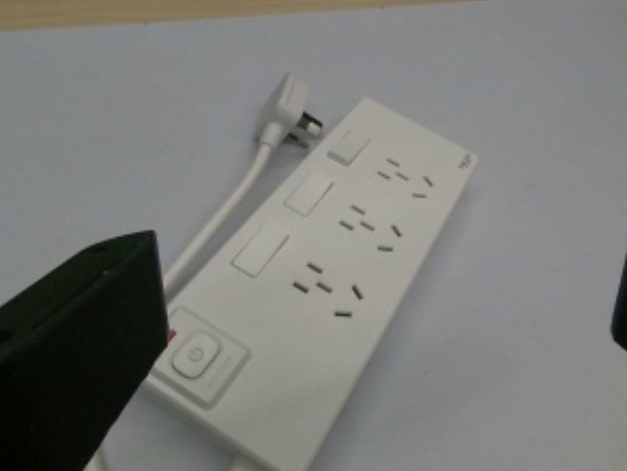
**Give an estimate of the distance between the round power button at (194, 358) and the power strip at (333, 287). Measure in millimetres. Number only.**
69

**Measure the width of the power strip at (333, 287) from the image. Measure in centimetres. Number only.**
8.3

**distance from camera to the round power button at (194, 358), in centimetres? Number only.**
18.6

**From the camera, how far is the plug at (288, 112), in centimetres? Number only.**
27.0

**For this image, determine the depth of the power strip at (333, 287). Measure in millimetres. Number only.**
220

